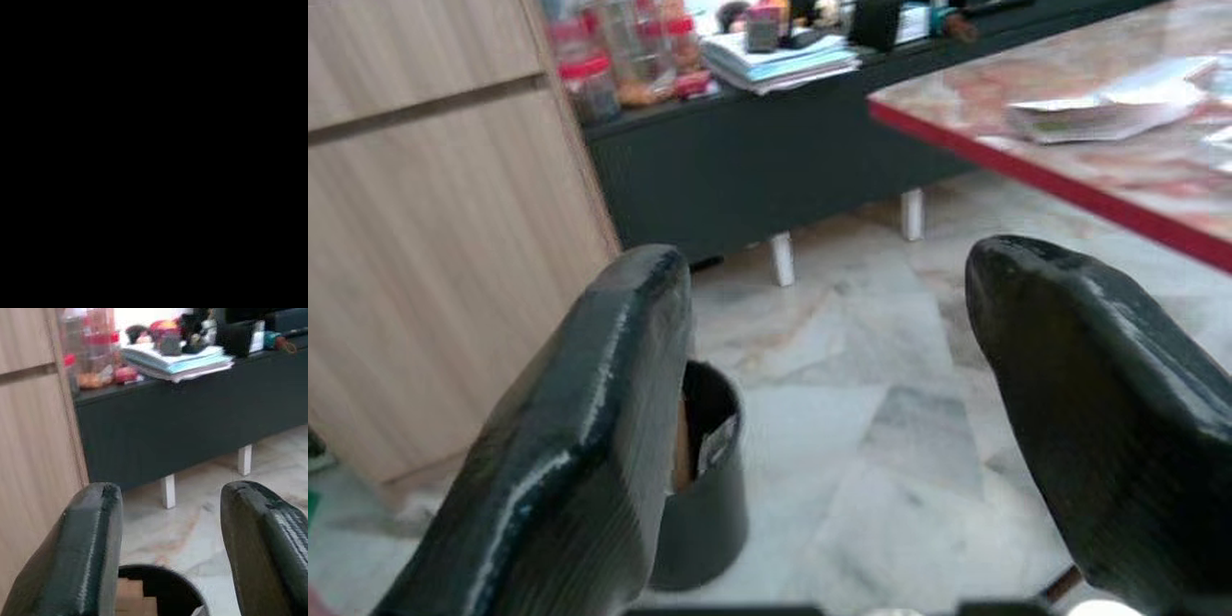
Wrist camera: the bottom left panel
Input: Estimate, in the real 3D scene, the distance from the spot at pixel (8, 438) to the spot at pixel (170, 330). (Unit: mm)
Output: 601 millimetres
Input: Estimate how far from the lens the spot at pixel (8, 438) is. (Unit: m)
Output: 0.748 metres
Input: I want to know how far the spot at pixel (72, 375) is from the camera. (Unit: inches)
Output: 38.4 inches
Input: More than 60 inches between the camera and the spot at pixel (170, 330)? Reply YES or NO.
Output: NO
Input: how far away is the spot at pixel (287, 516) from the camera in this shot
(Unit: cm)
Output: 7.4 centimetres
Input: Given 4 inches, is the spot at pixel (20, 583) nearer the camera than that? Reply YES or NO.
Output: YES
